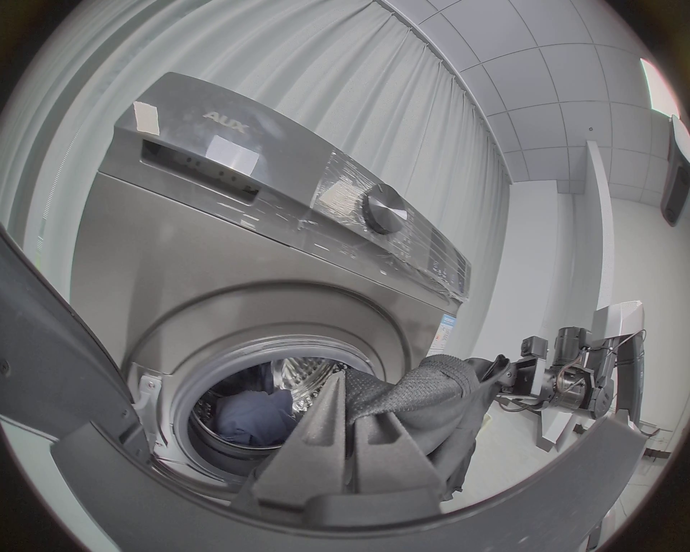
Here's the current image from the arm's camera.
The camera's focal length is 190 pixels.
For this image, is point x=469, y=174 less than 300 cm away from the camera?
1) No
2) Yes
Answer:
2
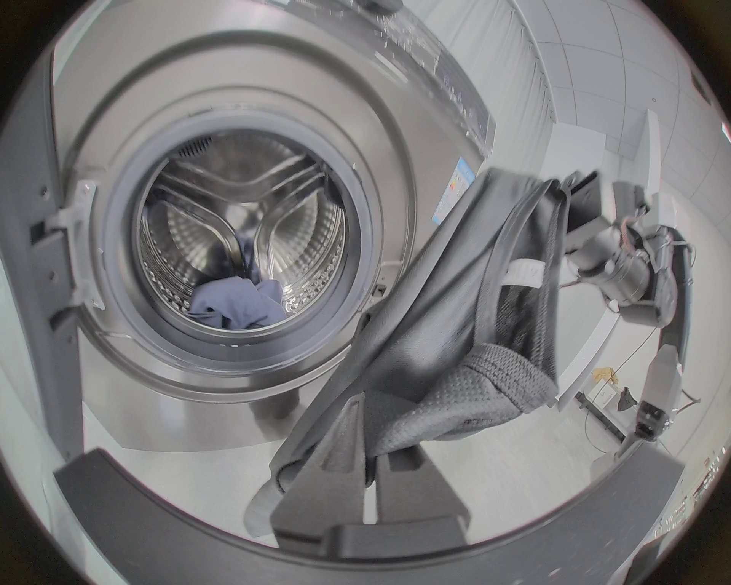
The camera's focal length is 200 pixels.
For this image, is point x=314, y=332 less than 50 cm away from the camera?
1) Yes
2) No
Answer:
1
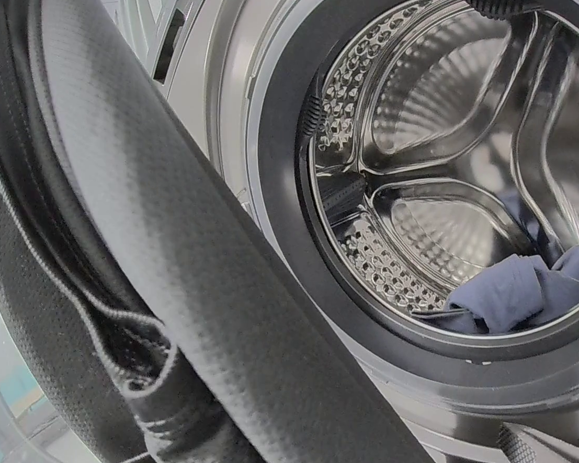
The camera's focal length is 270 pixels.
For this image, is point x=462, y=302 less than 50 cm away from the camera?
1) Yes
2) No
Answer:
1
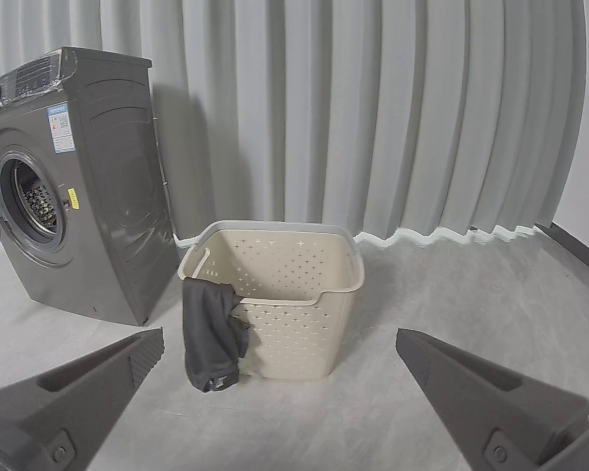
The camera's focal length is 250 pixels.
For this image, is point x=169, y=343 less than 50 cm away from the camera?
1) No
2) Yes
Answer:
1
